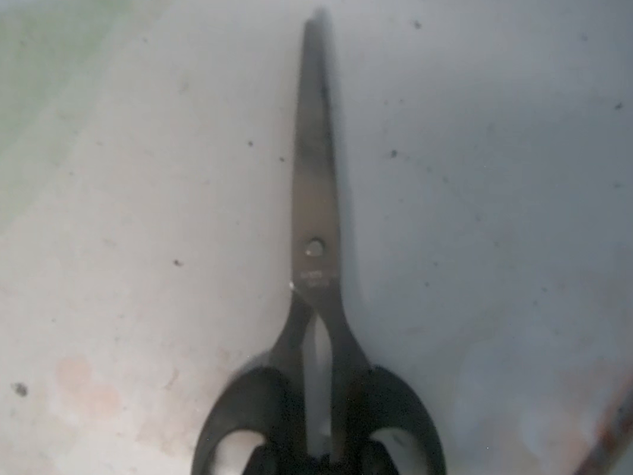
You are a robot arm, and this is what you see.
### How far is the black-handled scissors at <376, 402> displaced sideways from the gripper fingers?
Around 0.015 m right.

